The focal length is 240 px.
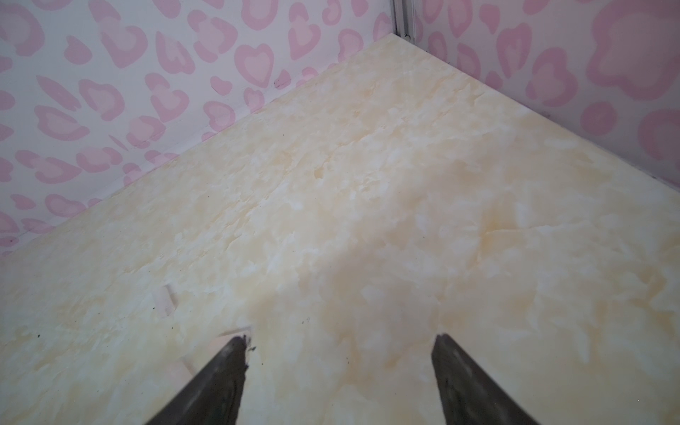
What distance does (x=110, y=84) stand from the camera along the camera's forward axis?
40.6 centimetres

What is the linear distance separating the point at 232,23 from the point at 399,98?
1.038ft

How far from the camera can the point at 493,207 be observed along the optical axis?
220mm

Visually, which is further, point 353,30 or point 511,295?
point 353,30

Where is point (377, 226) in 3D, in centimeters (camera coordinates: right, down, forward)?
(4.1, 1.3, 24.9)

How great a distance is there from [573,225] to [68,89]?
27.44 inches

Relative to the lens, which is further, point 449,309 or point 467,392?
point 449,309

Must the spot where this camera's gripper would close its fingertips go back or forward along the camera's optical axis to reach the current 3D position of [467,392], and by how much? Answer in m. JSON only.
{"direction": "back", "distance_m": 0.026}

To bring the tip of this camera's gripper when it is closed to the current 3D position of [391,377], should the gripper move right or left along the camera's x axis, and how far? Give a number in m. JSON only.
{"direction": "right", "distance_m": 0.041}

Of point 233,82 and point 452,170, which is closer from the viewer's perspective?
point 452,170

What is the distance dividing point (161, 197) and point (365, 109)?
37.6 centimetres

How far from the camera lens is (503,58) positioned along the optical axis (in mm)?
337

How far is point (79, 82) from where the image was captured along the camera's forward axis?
0.39 metres

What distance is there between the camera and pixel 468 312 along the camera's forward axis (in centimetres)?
18.3

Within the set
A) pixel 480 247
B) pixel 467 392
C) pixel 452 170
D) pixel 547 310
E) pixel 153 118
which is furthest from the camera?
pixel 153 118

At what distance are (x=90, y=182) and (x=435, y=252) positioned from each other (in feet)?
2.21

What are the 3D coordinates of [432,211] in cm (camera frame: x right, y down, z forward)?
(9.4, -0.1, 23.7)

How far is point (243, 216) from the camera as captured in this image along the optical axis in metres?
0.32

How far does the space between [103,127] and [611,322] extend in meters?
0.71

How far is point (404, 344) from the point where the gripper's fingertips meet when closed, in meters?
0.12

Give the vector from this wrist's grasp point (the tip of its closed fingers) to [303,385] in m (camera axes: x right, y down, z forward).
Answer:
(-0.027, 0.080, 0.098)

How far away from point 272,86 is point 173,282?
38.8cm

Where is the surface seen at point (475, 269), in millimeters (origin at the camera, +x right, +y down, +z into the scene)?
(114, 44, 198)

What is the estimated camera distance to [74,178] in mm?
480

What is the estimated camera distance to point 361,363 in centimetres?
18.8

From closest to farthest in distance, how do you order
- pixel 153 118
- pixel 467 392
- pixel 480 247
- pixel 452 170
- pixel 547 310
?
1. pixel 467 392
2. pixel 547 310
3. pixel 480 247
4. pixel 452 170
5. pixel 153 118

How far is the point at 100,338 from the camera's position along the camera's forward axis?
0.947ft
